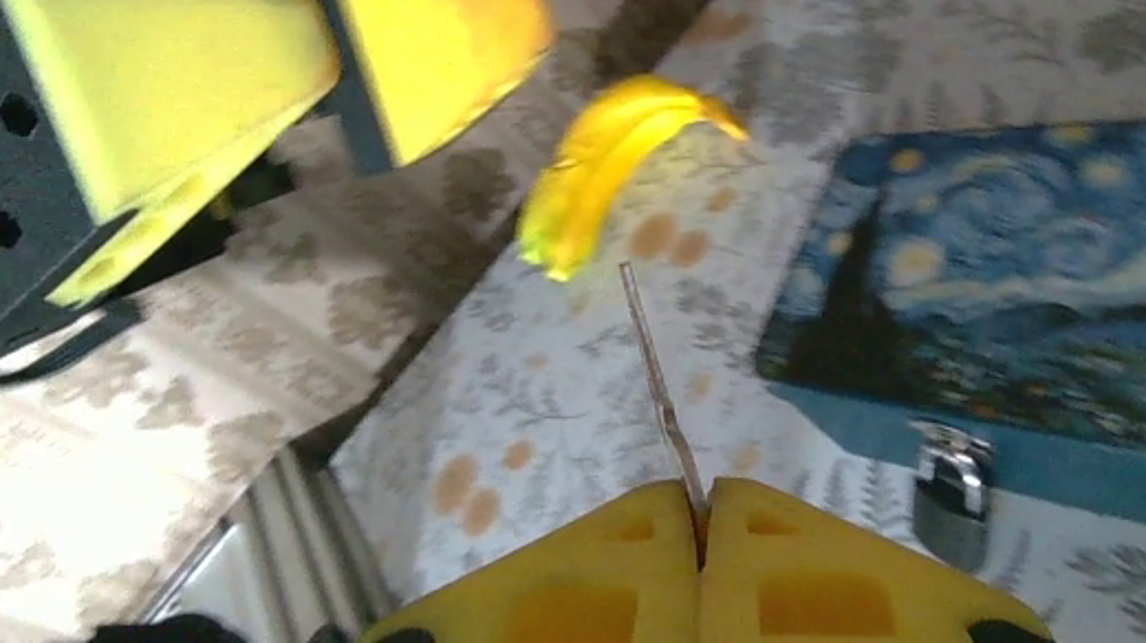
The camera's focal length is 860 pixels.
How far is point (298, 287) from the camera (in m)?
0.684
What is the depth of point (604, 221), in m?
0.621
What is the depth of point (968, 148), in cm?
35.9
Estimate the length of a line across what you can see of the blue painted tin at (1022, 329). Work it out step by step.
Real size ≈ 13.7 cm
Edges: (996, 478), (1058, 127)
Apparent size = √((1058 - 996)² + (478 - 127)²) = 356 px
